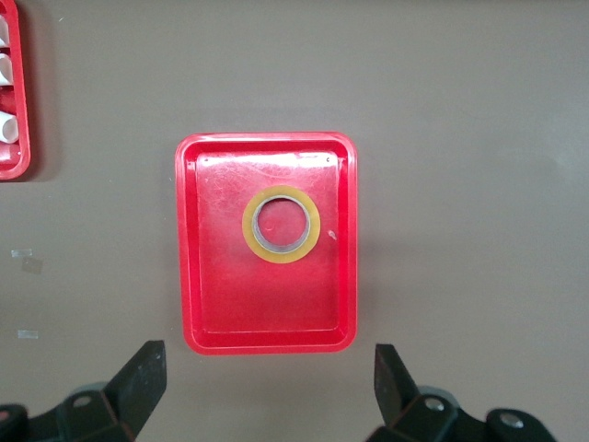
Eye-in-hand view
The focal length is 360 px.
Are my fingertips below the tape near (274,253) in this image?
Yes.
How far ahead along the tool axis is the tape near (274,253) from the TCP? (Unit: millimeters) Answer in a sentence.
Depth-wise, along the approach, the tape near (274,253) lies in front of the fingers by 347 mm.
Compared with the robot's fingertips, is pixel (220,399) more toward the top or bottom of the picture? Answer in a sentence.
Pixel (220,399) is closer to the bottom edge than the robot's fingertips.
